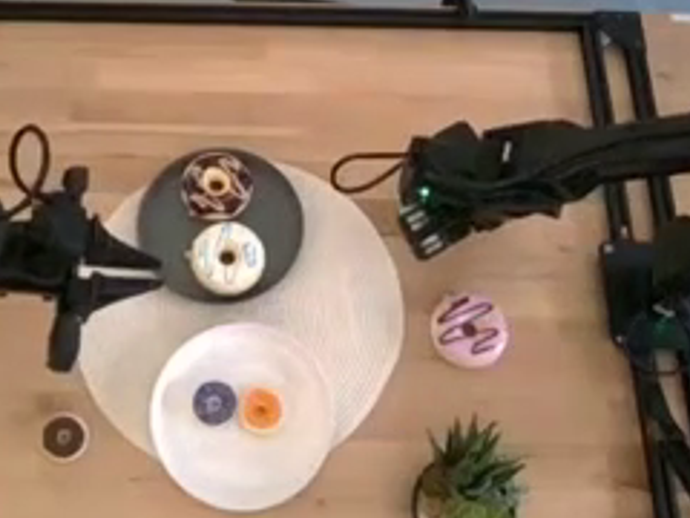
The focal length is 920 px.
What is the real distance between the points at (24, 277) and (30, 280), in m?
0.006
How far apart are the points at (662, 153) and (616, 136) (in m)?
0.047
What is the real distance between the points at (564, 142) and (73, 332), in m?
0.457
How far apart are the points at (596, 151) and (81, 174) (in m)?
0.454
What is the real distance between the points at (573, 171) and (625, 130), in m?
0.054
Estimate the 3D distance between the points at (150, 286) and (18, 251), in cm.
12.3
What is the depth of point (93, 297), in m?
0.785
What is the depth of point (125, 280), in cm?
82.1
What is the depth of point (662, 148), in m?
0.743
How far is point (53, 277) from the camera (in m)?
0.780
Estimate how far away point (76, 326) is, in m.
0.765
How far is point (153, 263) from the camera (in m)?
0.846
